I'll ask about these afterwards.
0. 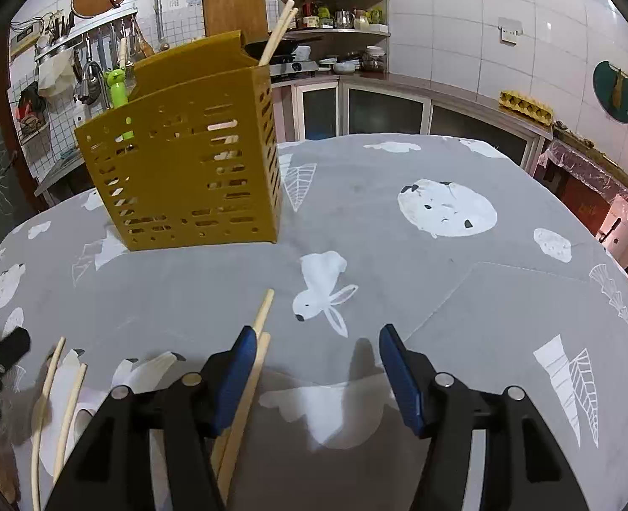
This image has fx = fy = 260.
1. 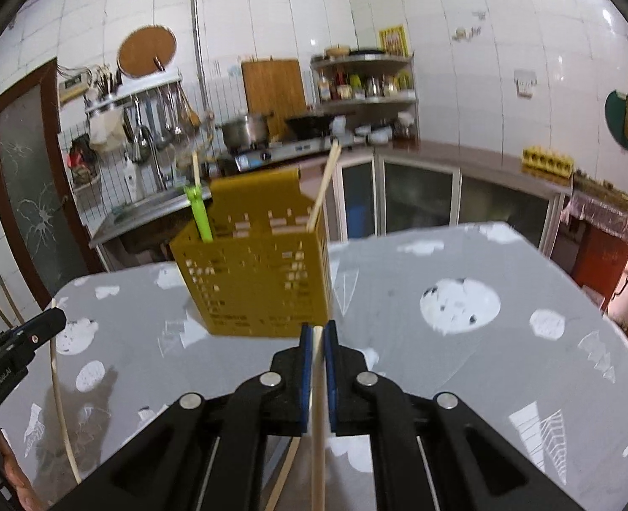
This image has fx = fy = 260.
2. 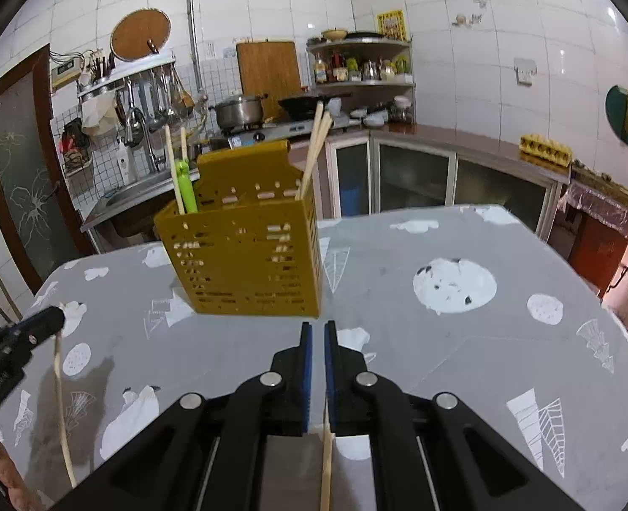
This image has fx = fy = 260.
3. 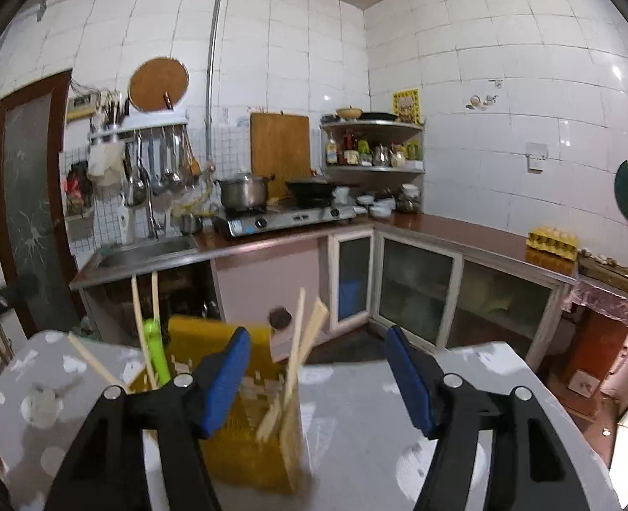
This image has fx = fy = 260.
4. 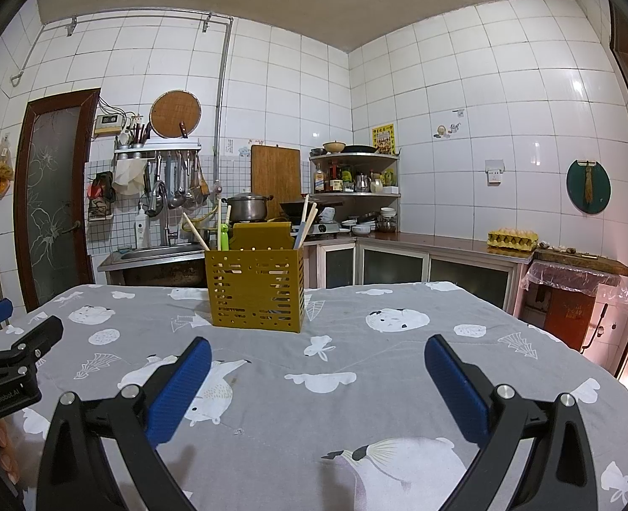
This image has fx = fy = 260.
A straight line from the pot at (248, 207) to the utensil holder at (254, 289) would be 45 inches long.
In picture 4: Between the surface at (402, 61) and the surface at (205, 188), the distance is 78 inches.
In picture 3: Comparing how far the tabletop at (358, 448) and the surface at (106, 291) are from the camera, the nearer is the tabletop at (358, 448).
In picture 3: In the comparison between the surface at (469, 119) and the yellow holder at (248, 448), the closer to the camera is the yellow holder at (248, 448).
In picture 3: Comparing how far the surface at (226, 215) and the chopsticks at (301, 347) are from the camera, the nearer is the chopsticks at (301, 347).
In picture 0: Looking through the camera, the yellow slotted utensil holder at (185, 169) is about 6 inches away.
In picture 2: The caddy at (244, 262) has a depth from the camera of 9 inches.
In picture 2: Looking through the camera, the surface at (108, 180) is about 44 inches away.
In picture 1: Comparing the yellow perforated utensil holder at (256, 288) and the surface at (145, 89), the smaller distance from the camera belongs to the yellow perforated utensil holder at (256, 288).
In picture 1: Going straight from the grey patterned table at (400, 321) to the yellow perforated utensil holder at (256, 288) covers 6 inches.
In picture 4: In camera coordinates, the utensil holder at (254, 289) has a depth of 15 inches.
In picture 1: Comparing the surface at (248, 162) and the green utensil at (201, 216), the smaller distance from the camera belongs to the green utensil at (201, 216).
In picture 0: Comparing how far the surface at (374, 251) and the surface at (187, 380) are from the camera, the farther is the surface at (374, 251).
